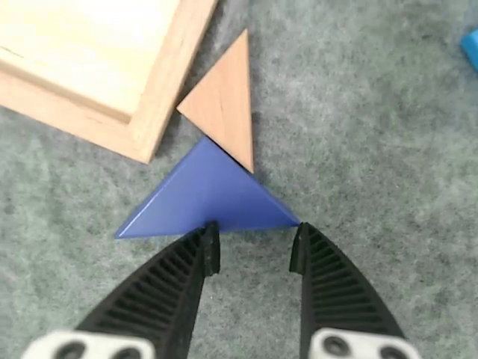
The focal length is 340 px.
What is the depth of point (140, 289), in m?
0.09
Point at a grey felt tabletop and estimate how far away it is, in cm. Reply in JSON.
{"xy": [388, 134], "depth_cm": 12.9}
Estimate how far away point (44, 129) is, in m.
0.12
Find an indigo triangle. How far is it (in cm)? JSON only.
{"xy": [205, 198], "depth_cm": 11.5}
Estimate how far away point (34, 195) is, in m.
0.12
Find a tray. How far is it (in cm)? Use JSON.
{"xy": [161, 83], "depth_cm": 11.2}
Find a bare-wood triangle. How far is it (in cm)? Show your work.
Location: (224, 101)
Edge pixels: (180, 103), (250, 100)
Size in the image = √((250 − 180)² + (103 − 100)²) = 70 px
Actual size ≈ 2.3 cm
Depth = focal length × actual size ÷ size in the image = 340 × 2.3 ÷ 70 = 11.2 cm
